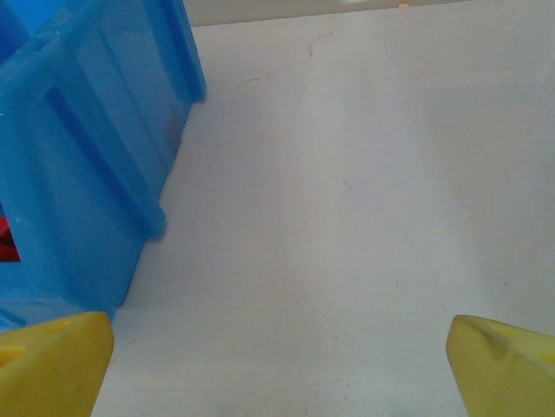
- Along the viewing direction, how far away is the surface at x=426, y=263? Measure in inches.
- 6.7 in, roughly.
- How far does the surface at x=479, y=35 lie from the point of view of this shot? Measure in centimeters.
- The depth is 29.7 cm.
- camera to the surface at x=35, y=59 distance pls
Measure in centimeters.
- The camera is 11.1 cm from the surface at x=35, y=59.
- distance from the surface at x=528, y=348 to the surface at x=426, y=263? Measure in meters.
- ~0.101 m
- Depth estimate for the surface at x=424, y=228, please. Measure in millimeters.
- The surface at x=424, y=228 sits about 182 mm away.
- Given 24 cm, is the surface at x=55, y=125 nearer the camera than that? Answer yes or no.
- yes
